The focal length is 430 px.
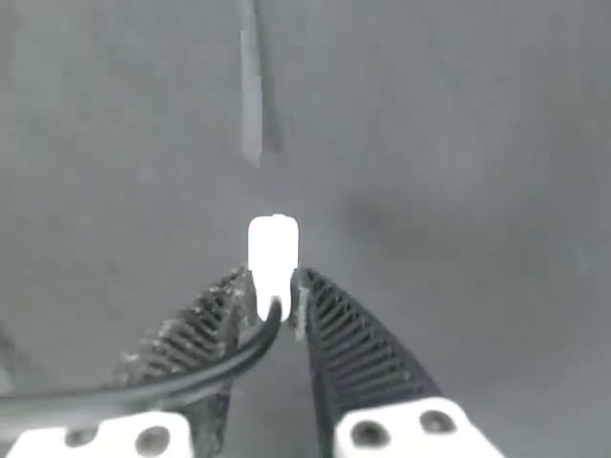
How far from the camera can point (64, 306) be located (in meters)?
0.188

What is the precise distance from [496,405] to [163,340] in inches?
8.03

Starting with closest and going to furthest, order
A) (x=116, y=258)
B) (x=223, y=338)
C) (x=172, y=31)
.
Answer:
(x=223, y=338) < (x=172, y=31) < (x=116, y=258)

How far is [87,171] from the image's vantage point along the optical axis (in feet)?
0.563

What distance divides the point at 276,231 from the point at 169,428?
69mm

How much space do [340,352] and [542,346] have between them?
0.174 meters

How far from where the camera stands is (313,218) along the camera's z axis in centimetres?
18.8

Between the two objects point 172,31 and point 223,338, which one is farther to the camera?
point 172,31

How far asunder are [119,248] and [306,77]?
0.342ft

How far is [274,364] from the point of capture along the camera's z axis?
8.31 inches

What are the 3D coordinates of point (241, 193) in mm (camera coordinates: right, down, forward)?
(-25, -12, 181)

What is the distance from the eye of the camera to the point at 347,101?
175 millimetres

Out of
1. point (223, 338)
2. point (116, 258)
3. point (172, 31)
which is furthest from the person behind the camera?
point (116, 258)

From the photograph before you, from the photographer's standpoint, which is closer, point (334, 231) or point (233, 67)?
point (233, 67)

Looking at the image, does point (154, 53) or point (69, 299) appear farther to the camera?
point (69, 299)

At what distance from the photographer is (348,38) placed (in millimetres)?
168

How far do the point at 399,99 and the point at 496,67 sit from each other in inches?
1.64

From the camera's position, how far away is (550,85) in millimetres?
182

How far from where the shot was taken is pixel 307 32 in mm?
165

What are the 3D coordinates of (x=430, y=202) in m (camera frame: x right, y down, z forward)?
(0.057, -0.009, 0.192)

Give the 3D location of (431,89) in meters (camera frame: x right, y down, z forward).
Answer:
(0.053, -0.054, 0.177)

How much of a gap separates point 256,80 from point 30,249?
11.5 centimetres

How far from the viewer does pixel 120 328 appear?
0.637 ft
